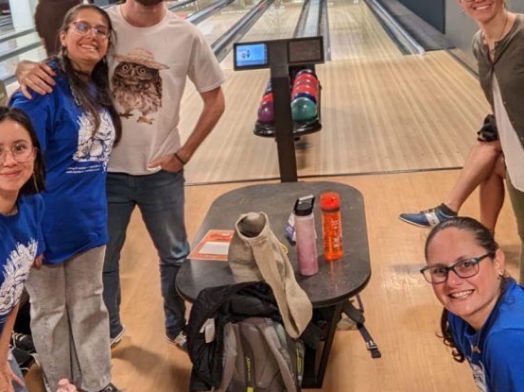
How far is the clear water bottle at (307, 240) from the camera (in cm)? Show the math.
Opposite edges: (303, 195), (308, 276)
True span ~ 28.0 cm
Span in pixels = sqrt((308 - 303)**2 + (276 - 195)**2) = 81 px
Focal length ~ 580 px
Depth = focal length * true span / span in pixels = 580 * 28.0 / 81 = 200.5 cm
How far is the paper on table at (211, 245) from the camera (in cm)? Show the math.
Opposite edges: (190, 254), (228, 254)
True span ~ 14.4 cm
Span in pixels = 228 - 190 = 38 px
Depth = focal length * true span / span in pixels = 580 * 14.4 / 38 = 219.8 cm
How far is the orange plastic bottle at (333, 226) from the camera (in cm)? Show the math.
Opposite edges: (329, 191), (333, 261)
True span ~ 25.2 cm
Span in pixels = sqrt((333 - 329)**2 + (261 - 191)**2) = 70 px
Depth = focal length * true span / span in pixels = 580 * 25.2 / 70 = 208.8 cm
